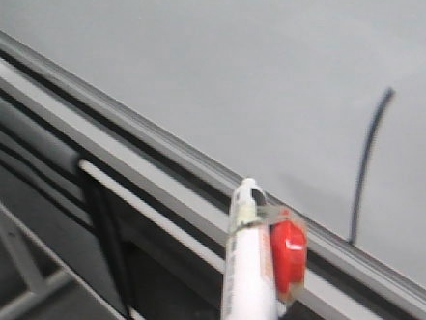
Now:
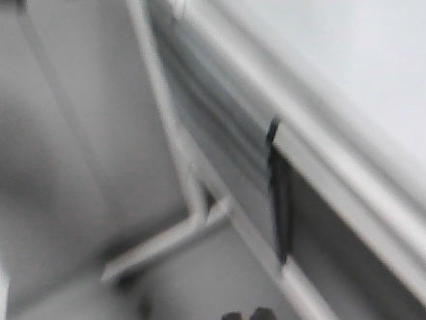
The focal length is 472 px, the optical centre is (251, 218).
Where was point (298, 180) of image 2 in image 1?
[121, 211]
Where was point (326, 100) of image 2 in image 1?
[124, 104]
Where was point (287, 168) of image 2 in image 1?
[108, 201]
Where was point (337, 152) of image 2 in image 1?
[150, 165]
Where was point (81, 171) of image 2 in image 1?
out of view
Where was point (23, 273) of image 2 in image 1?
out of view
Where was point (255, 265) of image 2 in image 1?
out of view
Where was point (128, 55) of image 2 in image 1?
out of view
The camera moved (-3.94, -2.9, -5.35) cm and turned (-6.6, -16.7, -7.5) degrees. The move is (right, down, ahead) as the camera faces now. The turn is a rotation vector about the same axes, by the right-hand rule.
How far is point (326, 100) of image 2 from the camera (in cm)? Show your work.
In image 1: (124, 104)
Lens distortion: small
Without the rotation = (124, 104) rotated by (6.6, 16.7, 7.5) degrees = (282, 42)
Shift in y = 42 − 100 = -58 px
Pixels from centre = 42 − 218 = -176 px
Depth = (focal length × move down − pixels from centre × move ahead) ÷ shift = (472 × (-2.9) − (-176) × (-5.35)) ÷ (-58) = (-1368.8 − 941.6) ÷ (-58) = -2310.4 ÷ (-58) = 39.8 cm
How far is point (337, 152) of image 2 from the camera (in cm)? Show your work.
In image 1: (150, 165)
Lens distortion: small
Without the rotation = (150, 165) rotated by (6.6, 16.7, 7.5) degrees = (300, 106)
Shift in y = 106 − 152 = -46 px
Pixels from centre = 106 − 218 = -112 px
Depth = (focal length × move down − pixels from centre × move ahead) ÷ shift = (472 × (-2.9) − (-112) × (-5.35)) ÷ (-46) = (-1368.8 − 599.2) ÷ (-46) = -1968 ÷ (-46) = 42.8 cm
